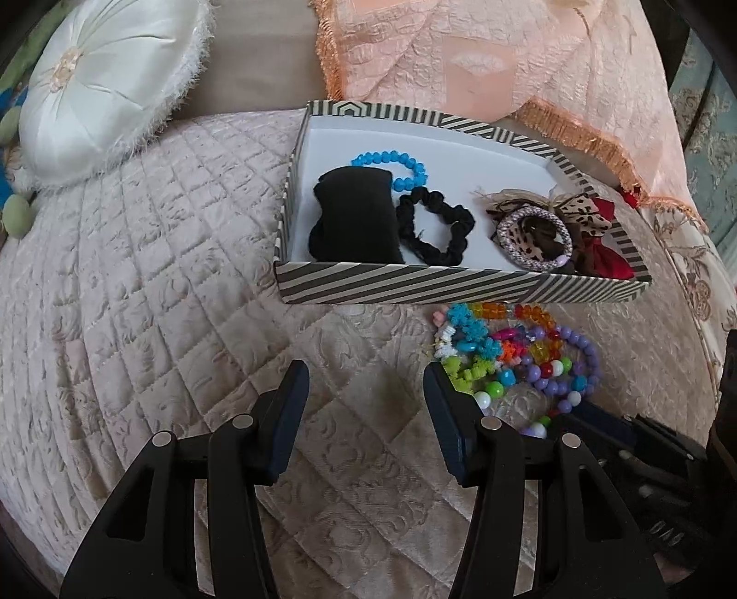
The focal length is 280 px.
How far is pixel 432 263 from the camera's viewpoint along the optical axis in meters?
0.17

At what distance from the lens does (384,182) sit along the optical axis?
0.549 feet

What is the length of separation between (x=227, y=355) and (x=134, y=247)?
0.13m

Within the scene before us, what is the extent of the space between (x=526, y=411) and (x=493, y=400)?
0.077 feet

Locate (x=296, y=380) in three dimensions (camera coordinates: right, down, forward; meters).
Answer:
(-0.025, 0.029, 0.101)

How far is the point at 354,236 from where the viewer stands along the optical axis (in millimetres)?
135

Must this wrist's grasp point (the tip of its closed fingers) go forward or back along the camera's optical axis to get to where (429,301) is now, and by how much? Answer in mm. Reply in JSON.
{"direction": "forward", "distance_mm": 29}

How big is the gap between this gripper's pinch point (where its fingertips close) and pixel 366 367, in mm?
9

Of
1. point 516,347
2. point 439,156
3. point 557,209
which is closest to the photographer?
point 516,347

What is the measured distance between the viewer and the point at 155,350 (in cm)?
12.8

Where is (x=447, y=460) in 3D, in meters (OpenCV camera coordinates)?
(0.026, 0.050, 0.077)

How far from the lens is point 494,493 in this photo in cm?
4.9

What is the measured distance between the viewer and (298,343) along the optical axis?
142 mm

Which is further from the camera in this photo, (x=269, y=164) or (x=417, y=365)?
(x=269, y=164)

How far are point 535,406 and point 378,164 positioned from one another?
0.749 ft

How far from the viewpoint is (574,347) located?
16.0cm

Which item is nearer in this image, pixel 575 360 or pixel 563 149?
pixel 575 360

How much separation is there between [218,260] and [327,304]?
81mm

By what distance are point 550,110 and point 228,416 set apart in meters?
0.52

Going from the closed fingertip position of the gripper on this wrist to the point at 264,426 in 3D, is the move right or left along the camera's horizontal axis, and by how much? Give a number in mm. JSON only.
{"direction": "left", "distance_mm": 30}

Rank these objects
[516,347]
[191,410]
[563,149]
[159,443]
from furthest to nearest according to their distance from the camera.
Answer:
[563,149], [516,347], [191,410], [159,443]

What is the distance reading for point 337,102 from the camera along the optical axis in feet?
0.80

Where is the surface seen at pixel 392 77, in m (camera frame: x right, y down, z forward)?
(0.039, -0.310, 0.300)

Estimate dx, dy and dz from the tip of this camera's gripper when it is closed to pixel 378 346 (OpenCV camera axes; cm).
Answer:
(0.8, -1.2, 1.6)

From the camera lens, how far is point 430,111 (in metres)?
0.26

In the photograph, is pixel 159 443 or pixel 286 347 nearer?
pixel 159 443

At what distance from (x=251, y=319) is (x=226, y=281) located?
0.03 meters
